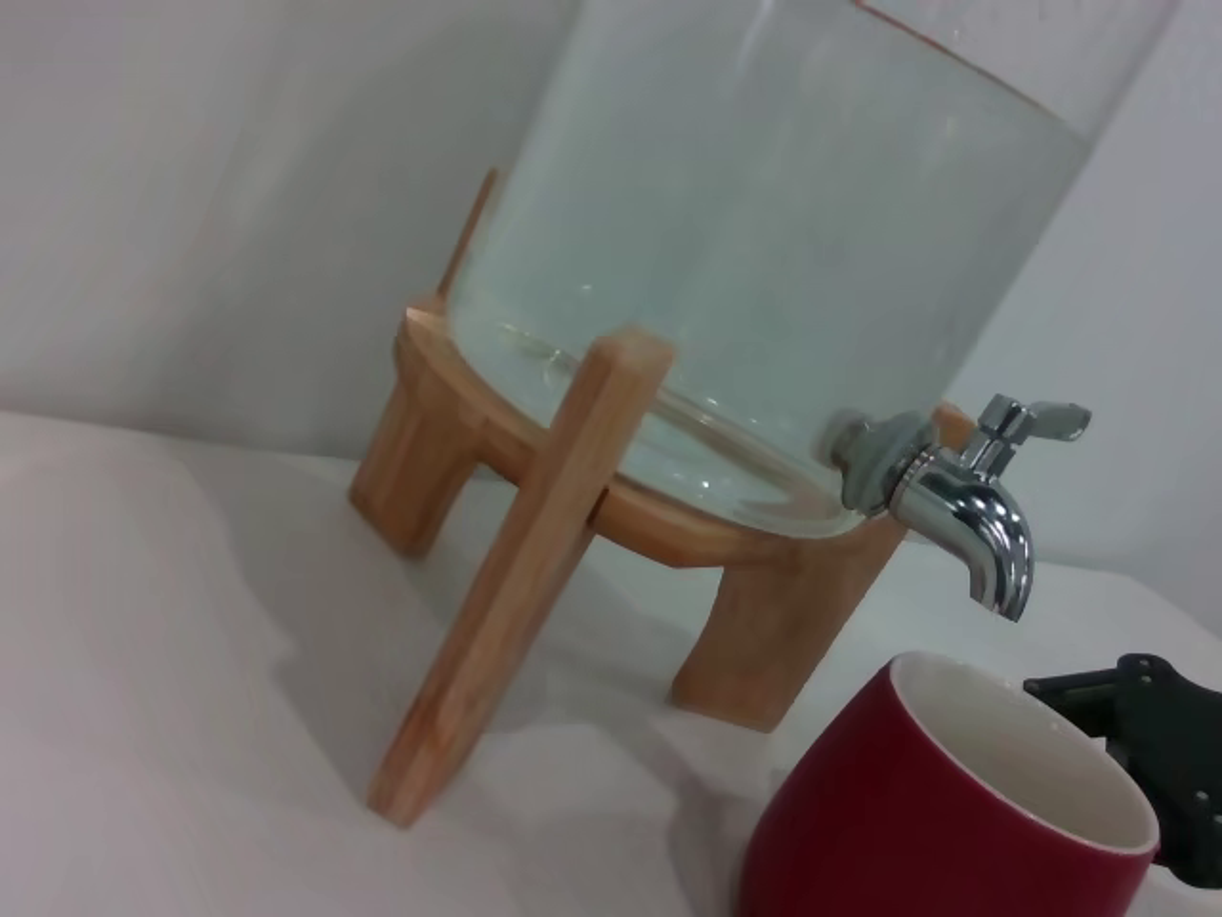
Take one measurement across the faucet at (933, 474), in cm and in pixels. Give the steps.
Actual size ≈ 5.1 cm
Endpoints: (826, 438), (1016, 503)
Size in the image = √((1016 − 826)² + (503 − 438)²) = 201 px
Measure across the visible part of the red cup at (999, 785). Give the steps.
Actual size ≈ 8.5 cm
Endpoints: (785, 785), (1135, 785)
Size in the image = 1135 − 785 = 350 px
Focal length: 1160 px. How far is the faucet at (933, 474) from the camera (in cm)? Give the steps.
Distance = focal length × actual size / size in the image = 1160 × 5.1 / 201 = 29.4 cm
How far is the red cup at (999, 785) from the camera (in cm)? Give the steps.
Distance = focal length × actual size / size in the image = 1160 × 8.5 / 350 = 28.2 cm
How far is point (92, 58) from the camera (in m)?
0.346
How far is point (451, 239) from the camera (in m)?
0.433
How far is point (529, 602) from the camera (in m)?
0.267
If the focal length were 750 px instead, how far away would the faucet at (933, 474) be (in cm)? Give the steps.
Distance = focal length × actual size / size in the image = 750 × 5.1 / 201 = 19.0 cm
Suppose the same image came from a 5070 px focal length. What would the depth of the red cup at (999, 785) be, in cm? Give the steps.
Distance = focal length × actual size / size in the image = 5070 × 8.5 / 350 = 123.1 cm
